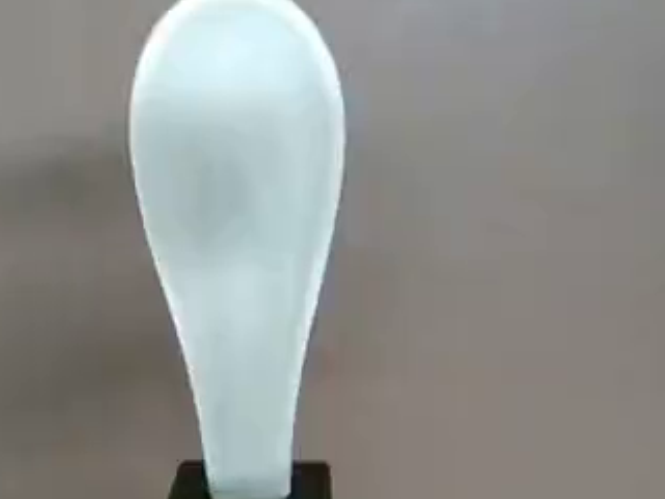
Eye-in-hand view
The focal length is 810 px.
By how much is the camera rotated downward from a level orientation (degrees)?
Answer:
77
